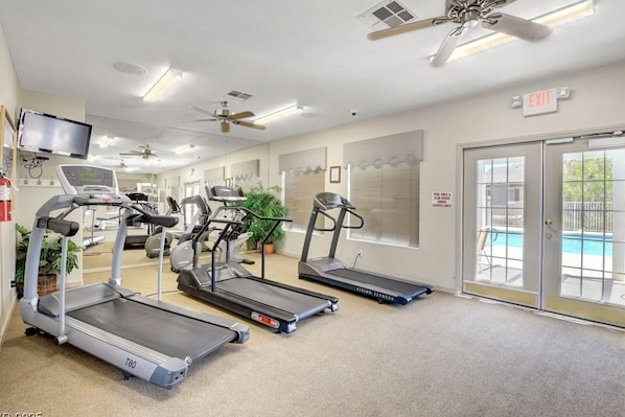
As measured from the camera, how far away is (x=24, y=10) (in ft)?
8.82

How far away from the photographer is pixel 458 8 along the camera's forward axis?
2.22m

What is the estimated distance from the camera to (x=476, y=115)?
4529mm

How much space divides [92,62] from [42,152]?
140 cm

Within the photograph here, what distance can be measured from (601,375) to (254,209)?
625 cm

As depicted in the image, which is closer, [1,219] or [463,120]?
[1,219]

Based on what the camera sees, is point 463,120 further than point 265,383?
Yes

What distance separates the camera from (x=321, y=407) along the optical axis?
2.13 metres

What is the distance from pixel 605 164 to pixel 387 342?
3123mm

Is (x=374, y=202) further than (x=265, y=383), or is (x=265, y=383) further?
(x=374, y=202)

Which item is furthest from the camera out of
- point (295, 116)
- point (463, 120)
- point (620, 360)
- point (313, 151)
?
point (313, 151)

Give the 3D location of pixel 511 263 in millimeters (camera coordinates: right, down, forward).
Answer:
(2634, 732, 4288)

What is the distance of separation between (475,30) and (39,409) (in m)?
4.40

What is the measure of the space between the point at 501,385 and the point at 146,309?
3178 mm

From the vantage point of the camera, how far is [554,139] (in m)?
3.86

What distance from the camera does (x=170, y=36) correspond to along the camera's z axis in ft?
10.0

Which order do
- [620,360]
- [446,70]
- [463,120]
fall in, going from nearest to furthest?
1. [620,360]
2. [446,70]
3. [463,120]

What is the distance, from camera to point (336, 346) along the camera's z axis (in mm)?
2997

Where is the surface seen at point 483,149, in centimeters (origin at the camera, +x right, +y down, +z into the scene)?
(237, -81, 450)

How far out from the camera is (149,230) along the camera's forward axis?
666 centimetres

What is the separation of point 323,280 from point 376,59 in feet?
10.2

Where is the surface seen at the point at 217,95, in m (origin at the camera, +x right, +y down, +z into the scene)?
(-1.35, -1.62, 4.71)

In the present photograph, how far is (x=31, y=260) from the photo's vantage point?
292 cm
